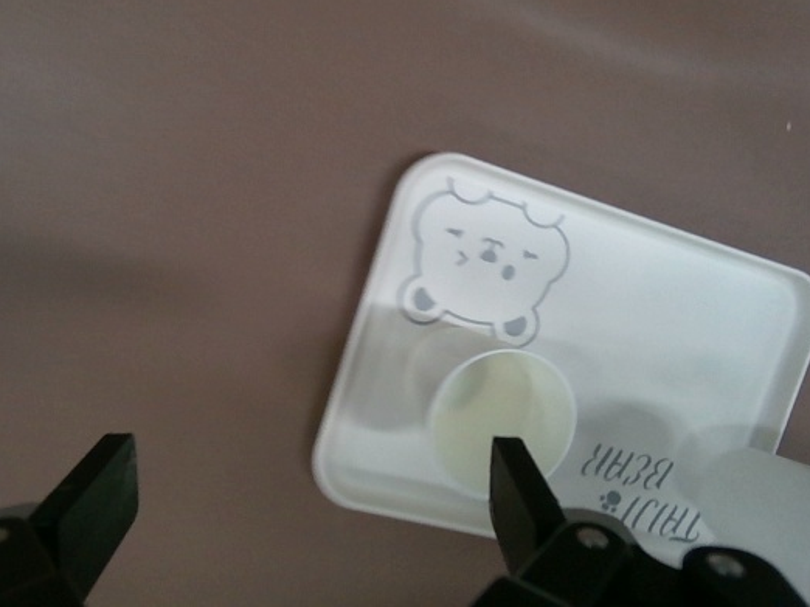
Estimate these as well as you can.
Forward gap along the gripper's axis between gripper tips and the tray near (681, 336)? 22.9 cm
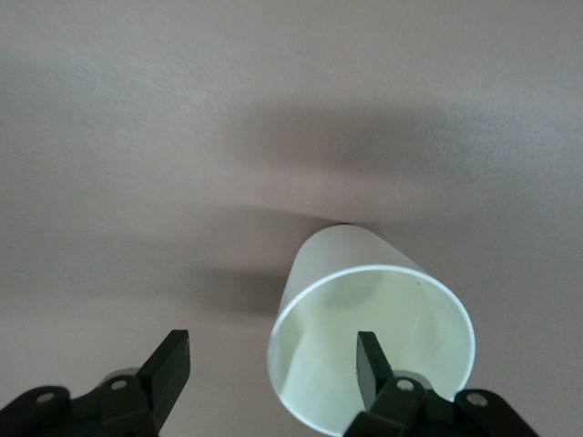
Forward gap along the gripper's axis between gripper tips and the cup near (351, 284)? 5.0 cm
